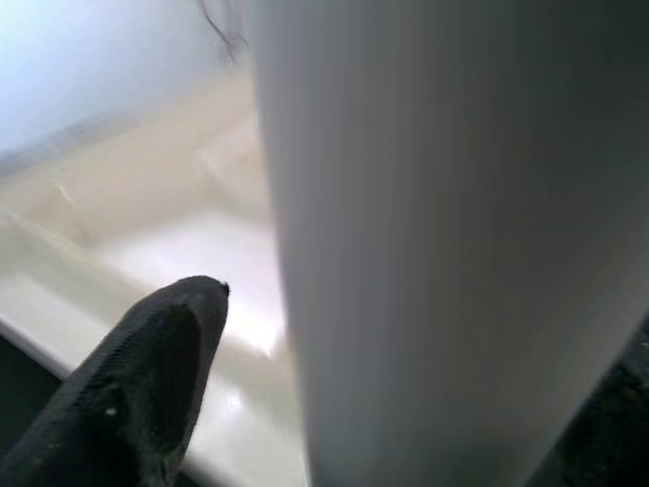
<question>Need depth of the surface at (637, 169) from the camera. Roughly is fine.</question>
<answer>5 centimeters</answer>
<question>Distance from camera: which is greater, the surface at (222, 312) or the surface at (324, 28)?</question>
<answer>the surface at (222, 312)</answer>
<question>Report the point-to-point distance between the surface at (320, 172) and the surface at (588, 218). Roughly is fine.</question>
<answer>3 centimeters</answer>
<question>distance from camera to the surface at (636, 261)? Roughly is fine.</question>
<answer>6 centimeters</answer>
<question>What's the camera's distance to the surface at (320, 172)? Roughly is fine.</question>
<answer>4 centimeters</answer>
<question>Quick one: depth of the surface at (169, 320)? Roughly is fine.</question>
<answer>7 centimeters</answer>
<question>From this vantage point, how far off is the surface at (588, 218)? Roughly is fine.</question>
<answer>5 centimeters</answer>
